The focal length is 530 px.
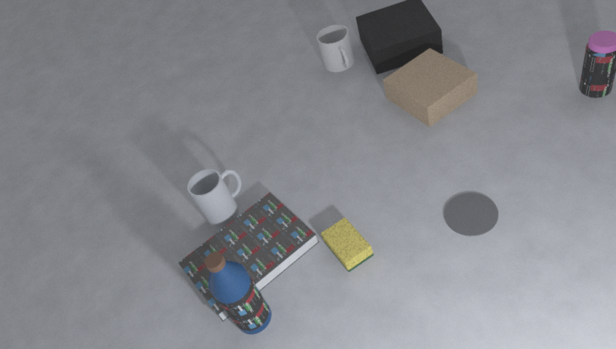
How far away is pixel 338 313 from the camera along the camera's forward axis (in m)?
0.931

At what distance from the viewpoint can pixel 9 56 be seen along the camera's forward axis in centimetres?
190.6

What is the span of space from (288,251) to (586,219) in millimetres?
538

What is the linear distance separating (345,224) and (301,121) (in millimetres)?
363

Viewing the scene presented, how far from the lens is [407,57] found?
1.306 metres

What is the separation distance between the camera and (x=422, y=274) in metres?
0.939

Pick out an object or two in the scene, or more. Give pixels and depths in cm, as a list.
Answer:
- sponge (347,244): 98.3 cm
- jar (598,65): 103.7 cm
- coaster (471,214): 99.0 cm
- bottle (237,294): 84.9 cm

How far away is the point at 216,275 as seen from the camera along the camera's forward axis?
0.831 m

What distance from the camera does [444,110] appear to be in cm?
116.1

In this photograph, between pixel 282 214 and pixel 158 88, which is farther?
pixel 158 88

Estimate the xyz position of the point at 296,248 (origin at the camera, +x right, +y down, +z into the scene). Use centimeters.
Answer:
(-2.3, 14.1, 101.0)

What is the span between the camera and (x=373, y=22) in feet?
4.444

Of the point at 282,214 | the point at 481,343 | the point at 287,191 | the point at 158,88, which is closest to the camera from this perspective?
the point at 481,343

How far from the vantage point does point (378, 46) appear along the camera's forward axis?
1283mm

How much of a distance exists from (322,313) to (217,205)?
0.311 meters

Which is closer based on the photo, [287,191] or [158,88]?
[287,191]

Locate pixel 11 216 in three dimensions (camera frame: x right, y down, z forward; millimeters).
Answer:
(-740, 104, 1322)

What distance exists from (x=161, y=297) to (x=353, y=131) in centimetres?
54.9
